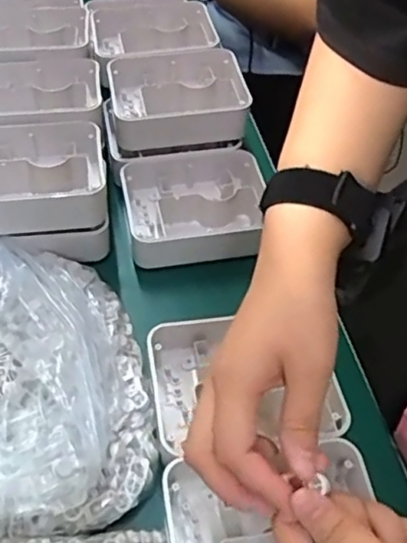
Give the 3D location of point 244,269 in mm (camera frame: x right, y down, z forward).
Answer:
(34, -4, 543)

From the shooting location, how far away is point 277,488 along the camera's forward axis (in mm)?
292

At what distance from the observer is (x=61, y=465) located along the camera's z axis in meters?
0.36

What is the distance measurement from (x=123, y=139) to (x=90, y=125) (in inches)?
1.56

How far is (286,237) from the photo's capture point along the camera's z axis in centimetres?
32.2

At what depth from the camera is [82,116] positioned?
20.36 inches

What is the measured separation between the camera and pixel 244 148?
1.876 ft

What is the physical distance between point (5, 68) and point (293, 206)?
14.66 inches

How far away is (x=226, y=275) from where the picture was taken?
21.38 inches

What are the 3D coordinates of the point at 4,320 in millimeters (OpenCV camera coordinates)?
(-148, 35, 451)

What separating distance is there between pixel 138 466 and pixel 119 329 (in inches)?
3.94

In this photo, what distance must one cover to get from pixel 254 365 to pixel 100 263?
0.26 metres

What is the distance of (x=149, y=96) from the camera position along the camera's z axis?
55.2cm

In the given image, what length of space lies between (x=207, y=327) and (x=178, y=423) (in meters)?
0.07

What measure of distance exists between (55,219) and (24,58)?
0.649 feet

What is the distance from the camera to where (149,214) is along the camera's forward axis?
55.3cm

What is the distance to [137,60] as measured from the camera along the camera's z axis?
0.58m

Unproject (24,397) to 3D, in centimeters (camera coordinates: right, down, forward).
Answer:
(-12.4, 8.5, 42.4)
